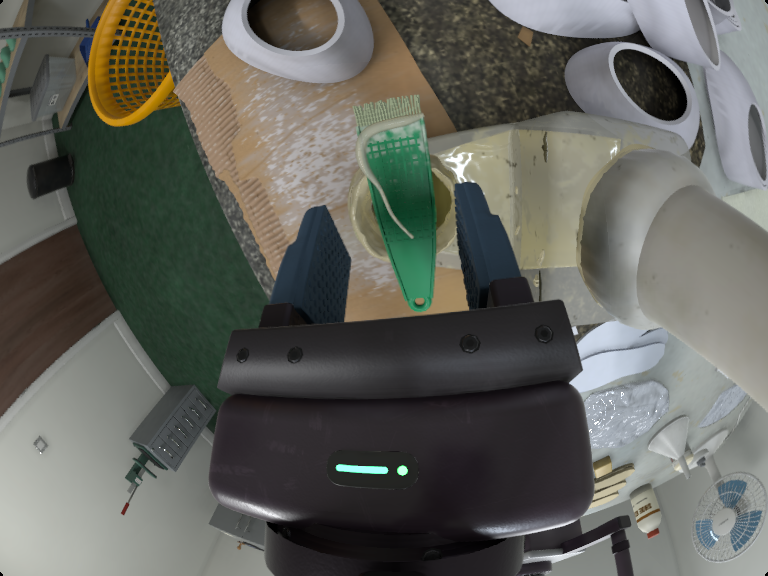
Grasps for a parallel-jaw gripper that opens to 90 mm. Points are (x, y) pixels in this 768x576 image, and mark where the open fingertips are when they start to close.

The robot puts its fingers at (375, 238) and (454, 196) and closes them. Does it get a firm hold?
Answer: Yes

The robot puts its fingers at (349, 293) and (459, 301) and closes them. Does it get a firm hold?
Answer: No

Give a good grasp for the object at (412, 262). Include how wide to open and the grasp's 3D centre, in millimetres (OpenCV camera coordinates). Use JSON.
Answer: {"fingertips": [[369, 217], [452, 208]], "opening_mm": 58, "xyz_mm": [18, -51, 191]}

